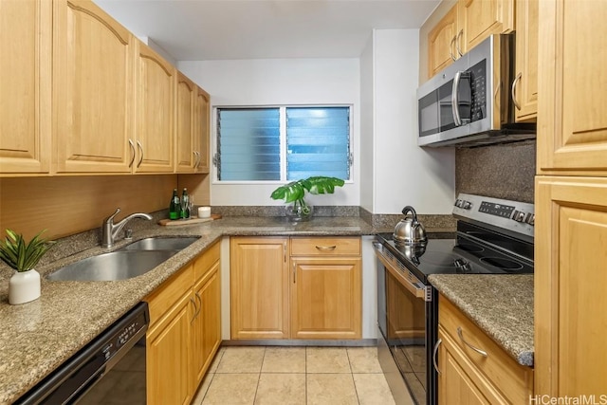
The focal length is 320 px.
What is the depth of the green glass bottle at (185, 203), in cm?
284.9
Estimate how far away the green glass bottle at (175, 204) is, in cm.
280.2
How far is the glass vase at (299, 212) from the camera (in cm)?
285.2
